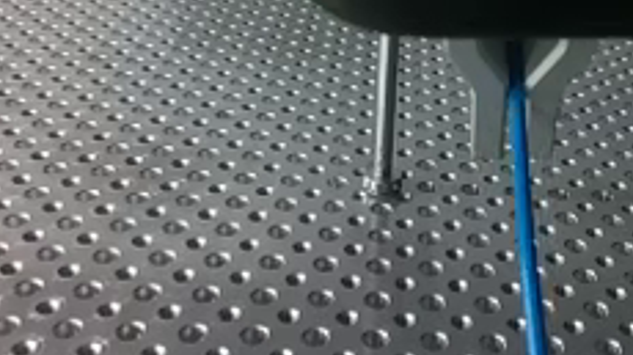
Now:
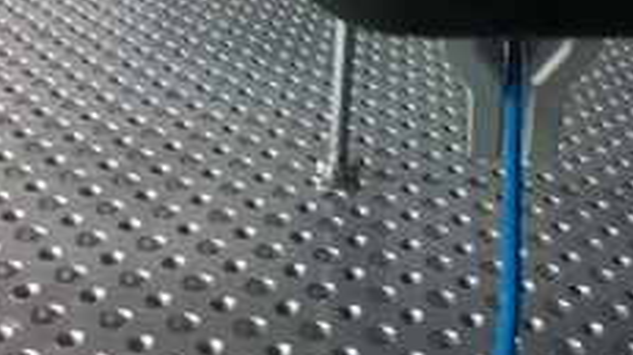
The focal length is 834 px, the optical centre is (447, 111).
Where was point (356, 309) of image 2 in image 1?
[410, 317]
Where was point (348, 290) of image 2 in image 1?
[402, 299]
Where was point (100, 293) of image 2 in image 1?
[176, 308]
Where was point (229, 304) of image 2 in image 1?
[294, 315]
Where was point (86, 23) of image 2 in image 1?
[131, 45]
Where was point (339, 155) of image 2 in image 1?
[383, 169]
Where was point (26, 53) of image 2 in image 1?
[78, 78]
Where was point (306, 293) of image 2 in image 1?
[364, 302]
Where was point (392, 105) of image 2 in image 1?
[427, 117]
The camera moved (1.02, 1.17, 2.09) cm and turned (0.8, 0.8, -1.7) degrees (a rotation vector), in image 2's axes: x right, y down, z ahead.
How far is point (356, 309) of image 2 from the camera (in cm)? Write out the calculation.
Same point in image 1: (410, 317)
Lens distortion: small
With the camera's turn undone = (410, 317) rotated by (-0.8, -0.8, 1.7) degrees = (392, 328)
Shift in x = 392 − 356 = 36 px
Pixels from centre = 392 − 447 = -55 px
Depth = (focal length × move right − pixels from centre × move ahead) / shift = (834 × 1.02 − (-55) × 2.09) / 36 = (850.68 − (-114.95)) / 36 = 965.63 / 36 = 26.8 cm
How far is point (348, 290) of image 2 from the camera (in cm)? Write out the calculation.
Same point in image 1: (402, 299)
Lens distortion: small
With the camera's turn undone = (402, 299) rotated by (-0.8, -0.8, 1.7) degrees = (384, 310)
Shift in x = 384 − 348 = 36 px
Pixels from centre = 384 − 447 = -63 px
Depth = (focal length × move right − pixels from centre × move ahead) / shift = (834 × 1.02 − (-63) × 2.09) / 36 = (850.68 − (-131.67)) / 36 = 982.35 / 36 = 27.3 cm
